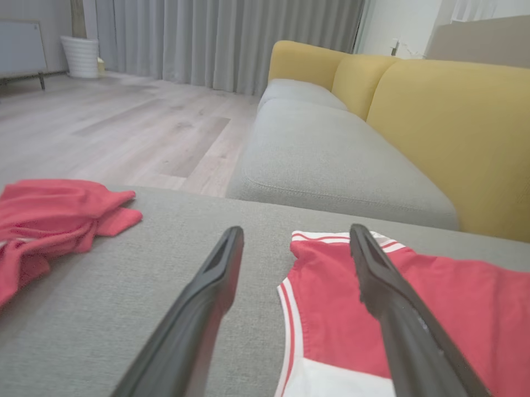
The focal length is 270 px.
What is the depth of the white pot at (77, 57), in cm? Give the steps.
Physical span: about 28.0 cm
Endpoints: (66, 57), (97, 57)
Span in pixels = 97 - 66 = 31 px
Depth = focal length * physical span / span in pixels = 270 * 28.0 / 31 = 243.9 cm
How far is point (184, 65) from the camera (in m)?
3.34
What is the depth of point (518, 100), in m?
0.60
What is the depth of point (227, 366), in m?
0.20
